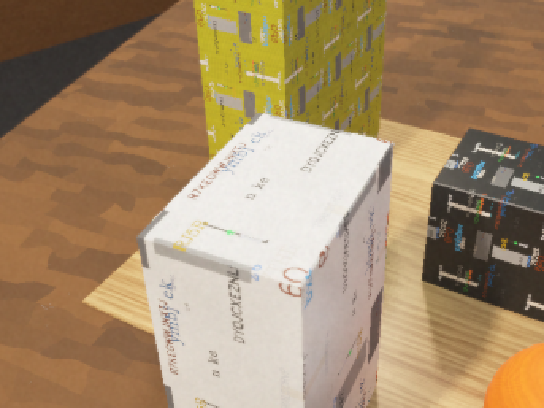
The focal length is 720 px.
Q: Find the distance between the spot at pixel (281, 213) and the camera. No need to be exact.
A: 27 cm
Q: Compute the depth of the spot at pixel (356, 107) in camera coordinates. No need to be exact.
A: 54 cm
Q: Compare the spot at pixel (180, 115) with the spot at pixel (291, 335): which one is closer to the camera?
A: the spot at pixel (291, 335)
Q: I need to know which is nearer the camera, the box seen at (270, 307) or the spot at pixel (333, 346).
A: the box seen at (270, 307)
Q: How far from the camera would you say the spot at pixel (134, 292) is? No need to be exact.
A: 47 cm
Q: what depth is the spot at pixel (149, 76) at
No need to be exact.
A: 71 cm
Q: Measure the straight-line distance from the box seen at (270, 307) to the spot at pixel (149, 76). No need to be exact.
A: 50 cm
